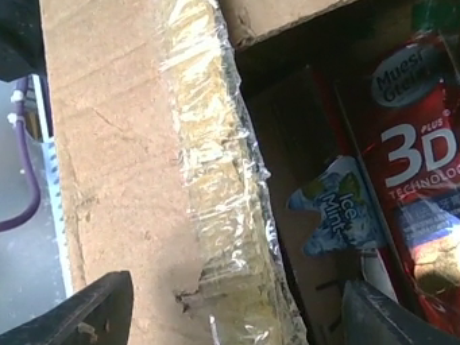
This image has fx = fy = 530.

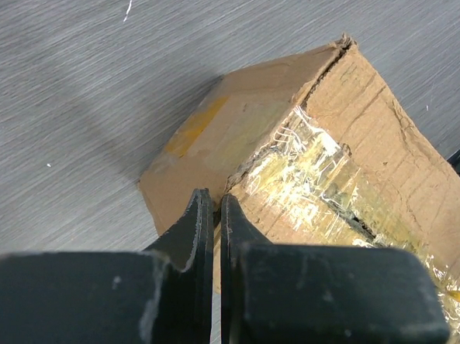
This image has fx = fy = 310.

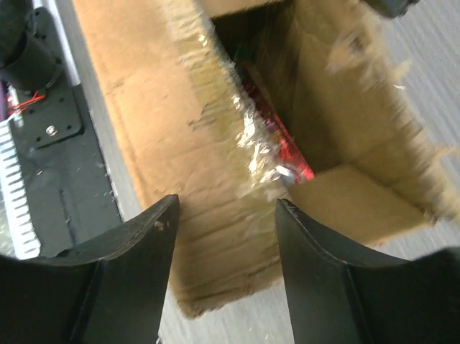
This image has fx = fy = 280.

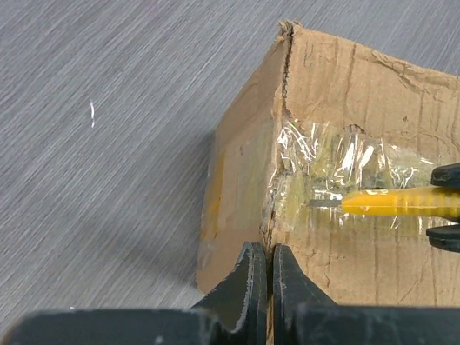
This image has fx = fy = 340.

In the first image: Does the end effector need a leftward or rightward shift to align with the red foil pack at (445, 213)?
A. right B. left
A
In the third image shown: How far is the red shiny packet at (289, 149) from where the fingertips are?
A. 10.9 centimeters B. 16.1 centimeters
B
